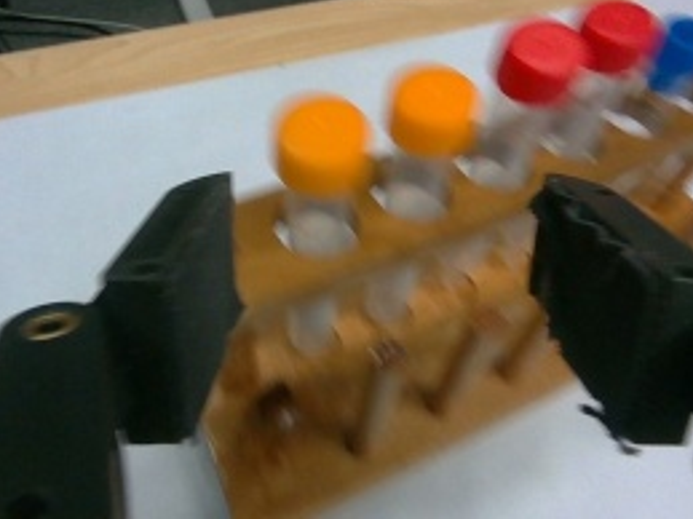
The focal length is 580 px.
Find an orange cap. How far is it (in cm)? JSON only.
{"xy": [432, 127], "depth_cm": 13.4}
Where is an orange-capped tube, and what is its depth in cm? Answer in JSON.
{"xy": [330, 164], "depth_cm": 13.3}
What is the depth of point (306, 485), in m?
0.179
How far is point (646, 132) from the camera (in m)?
0.191
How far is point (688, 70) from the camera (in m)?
0.169
